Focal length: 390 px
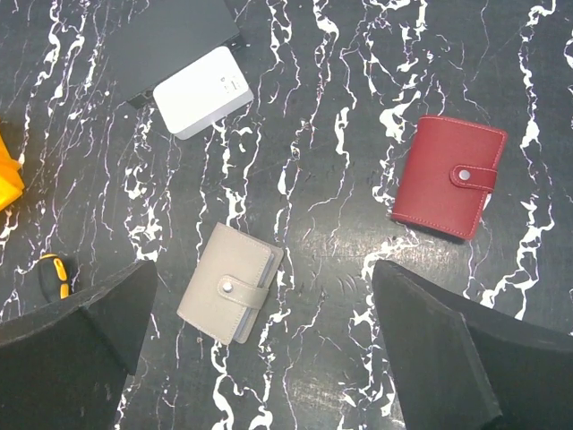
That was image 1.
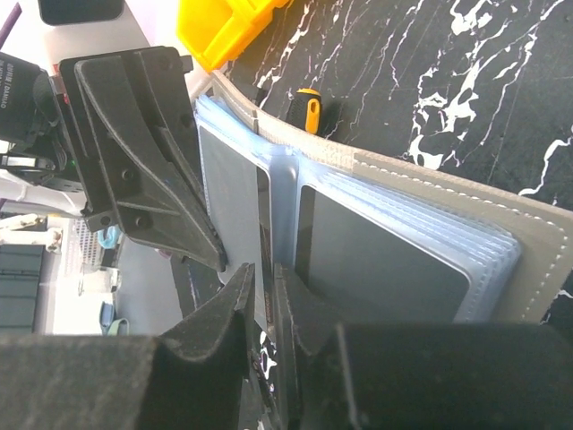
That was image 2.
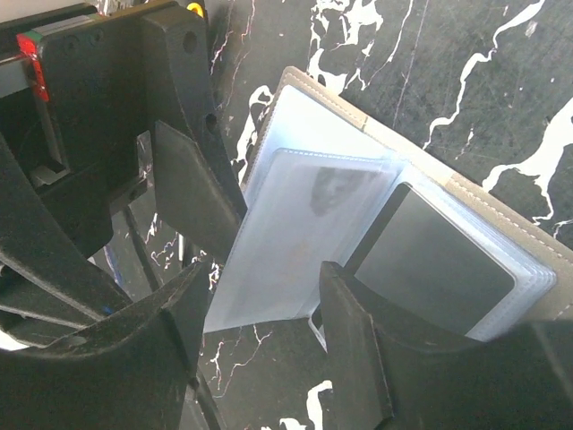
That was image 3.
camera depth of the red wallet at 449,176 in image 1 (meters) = 0.359
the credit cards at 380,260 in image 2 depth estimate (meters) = 0.110
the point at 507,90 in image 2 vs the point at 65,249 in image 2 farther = point at 65,249 in image 2
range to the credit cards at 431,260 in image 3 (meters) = 0.146
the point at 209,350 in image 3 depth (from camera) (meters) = 0.298
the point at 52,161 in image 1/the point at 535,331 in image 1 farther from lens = point at 52,161 in image 1
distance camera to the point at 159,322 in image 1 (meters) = 0.419
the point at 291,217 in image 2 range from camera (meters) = 0.135
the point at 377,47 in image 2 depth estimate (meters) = 0.286
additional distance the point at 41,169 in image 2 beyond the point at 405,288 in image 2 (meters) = 0.196
